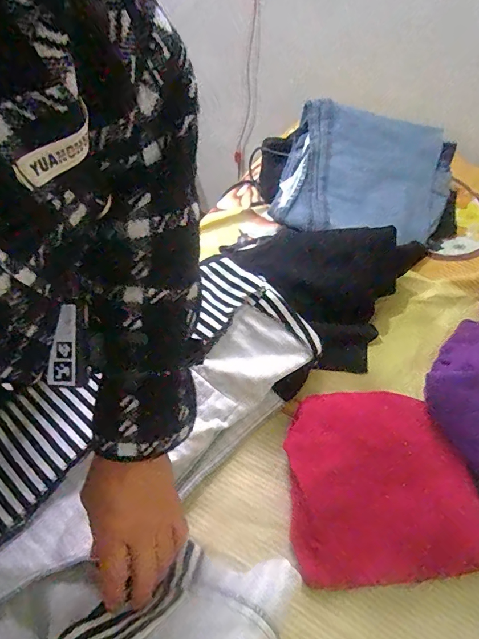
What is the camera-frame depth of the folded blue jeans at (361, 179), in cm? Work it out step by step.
Edge pixels: (285, 162), (447, 204)
Physical span parallel to the image plane ≈ 24.7 cm
Apparent span = √((447 - 285)² + (204 - 162)²) = 167 px
Focal length ≈ 420 px
Distance from the camera = focal length × physical span / apparent span = 420 × 24.7 / 167 = 62.1 cm
